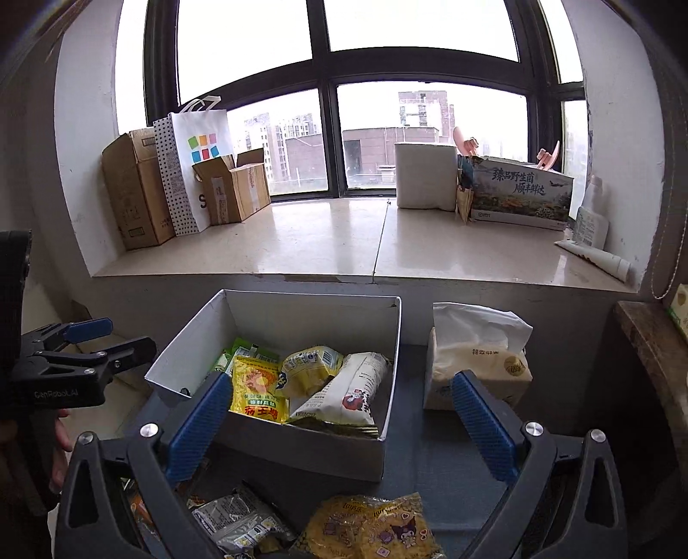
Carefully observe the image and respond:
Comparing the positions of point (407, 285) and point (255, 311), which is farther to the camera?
point (255, 311)

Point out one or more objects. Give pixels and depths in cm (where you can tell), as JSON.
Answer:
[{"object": "printed carton", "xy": [520, 194], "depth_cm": 50.1}, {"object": "white open box", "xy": [301, 314], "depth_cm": 39.5}, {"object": "stone window ledge", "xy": [344, 241]}, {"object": "white foam box", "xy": [426, 176], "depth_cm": 60.9}, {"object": "tissue pack", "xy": [477, 368]}, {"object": "silver packet", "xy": [237, 525]}]

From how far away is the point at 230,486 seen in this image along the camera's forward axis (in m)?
0.246

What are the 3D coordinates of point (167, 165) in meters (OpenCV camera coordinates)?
(-0.524, -0.403, 0.606)

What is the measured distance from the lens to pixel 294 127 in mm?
787

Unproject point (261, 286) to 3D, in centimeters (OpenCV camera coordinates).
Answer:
(-13.2, -1.9, 43.7)

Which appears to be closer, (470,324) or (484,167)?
(470,324)

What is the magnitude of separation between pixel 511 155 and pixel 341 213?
0.645 meters

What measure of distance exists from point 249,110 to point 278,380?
37.06 inches

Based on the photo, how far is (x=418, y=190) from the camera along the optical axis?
63.6 cm

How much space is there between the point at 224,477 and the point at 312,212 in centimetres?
66.4

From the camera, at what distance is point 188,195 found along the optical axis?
65.6cm

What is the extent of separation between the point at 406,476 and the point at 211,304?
0.371m

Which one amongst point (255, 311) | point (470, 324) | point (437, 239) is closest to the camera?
point (470, 324)

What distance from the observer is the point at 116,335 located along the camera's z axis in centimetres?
71.5

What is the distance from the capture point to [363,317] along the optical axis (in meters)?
0.372

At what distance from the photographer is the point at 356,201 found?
2.614 ft

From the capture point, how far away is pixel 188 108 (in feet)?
1.906
